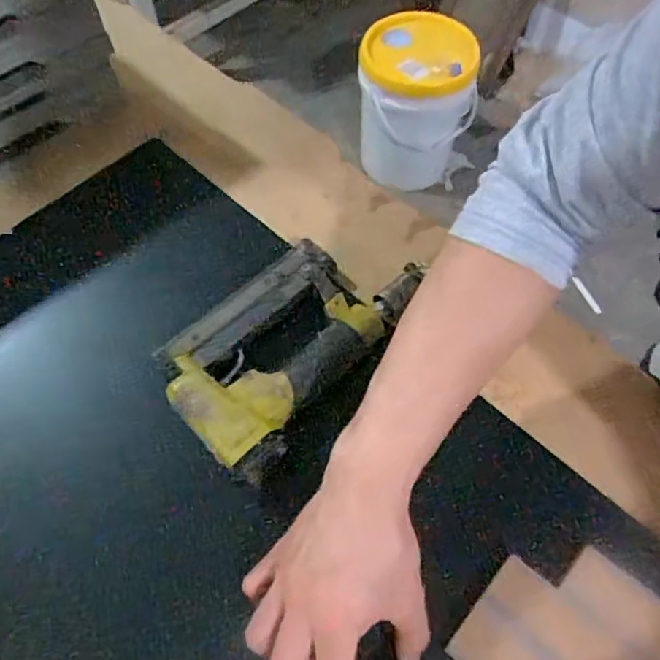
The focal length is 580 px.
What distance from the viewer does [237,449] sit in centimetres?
41.5

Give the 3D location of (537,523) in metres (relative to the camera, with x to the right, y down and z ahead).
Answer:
(0.151, 0.141, 0.419)

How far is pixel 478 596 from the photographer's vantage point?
39.4 centimetres

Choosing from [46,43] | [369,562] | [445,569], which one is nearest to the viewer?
[369,562]

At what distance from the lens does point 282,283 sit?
49.7 cm

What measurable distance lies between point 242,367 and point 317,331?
0.068 m

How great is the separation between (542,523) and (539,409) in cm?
10.0

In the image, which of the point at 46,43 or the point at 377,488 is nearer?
the point at 377,488

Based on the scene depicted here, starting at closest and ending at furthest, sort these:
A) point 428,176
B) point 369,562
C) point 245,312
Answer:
point 369,562 → point 245,312 → point 428,176

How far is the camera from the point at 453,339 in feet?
1.180

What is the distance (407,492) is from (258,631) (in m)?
0.129

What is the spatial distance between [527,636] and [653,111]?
0.328 metres

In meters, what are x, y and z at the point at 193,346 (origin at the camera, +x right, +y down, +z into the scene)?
(-0.112, 0.013, 0.471)

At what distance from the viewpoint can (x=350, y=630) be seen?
354 millimetres

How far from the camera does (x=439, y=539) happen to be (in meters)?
0.409

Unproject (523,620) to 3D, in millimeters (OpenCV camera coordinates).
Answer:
(130, 196, 389)

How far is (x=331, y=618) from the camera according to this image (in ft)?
1.160

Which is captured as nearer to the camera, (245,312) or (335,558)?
(335,558)

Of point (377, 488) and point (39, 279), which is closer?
point (377, 488)

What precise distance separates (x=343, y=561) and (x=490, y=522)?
4.93 inches

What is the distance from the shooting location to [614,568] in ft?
1.334

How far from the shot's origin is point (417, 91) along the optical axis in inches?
57.60

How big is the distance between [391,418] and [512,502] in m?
0.134
